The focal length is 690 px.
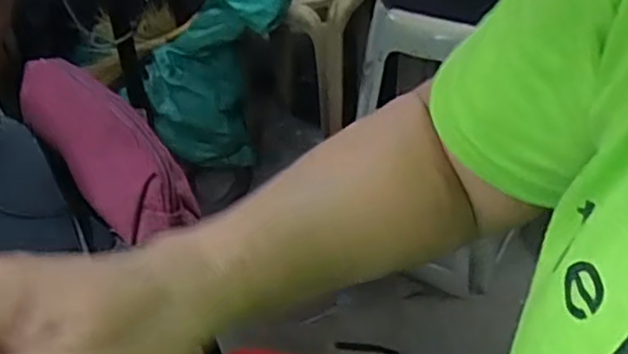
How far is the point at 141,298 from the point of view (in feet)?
0.737

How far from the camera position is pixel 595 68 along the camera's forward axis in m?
0.248

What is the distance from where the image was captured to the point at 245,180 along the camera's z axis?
1.679 meters

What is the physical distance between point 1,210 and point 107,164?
0.079 meters

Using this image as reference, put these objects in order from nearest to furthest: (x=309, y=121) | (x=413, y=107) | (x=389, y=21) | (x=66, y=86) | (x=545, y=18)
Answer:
(x=545, y=18)
(x=413, y=107)
(x=66, y=86)
(x=389, y=21)
(x=309, y=121)

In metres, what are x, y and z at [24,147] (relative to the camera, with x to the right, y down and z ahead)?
(-0.218, -0.023, 0.511)

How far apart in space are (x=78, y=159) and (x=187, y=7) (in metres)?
1.559

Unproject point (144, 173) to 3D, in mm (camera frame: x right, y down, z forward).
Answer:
(-118, -3, 473)

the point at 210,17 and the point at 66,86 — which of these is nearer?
the point at 66,86

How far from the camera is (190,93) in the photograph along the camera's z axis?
1.563 metres

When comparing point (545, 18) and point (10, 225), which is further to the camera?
point (10, 225)

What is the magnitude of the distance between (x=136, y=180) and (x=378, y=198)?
209 millimetres

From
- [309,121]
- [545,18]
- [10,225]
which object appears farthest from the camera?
[309,121]

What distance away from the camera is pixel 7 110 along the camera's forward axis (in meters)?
2.087

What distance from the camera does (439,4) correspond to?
1.157 metres

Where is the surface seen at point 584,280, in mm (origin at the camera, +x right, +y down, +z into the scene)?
(91, 35, 232)

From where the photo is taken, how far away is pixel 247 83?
65.42 inches

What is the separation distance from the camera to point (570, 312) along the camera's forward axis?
0.765 ft

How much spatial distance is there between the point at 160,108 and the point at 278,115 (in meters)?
0.302

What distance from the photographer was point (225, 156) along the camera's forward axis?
5.411 ft

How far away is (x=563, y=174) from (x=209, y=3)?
1298 mm

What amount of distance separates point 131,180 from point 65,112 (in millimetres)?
108
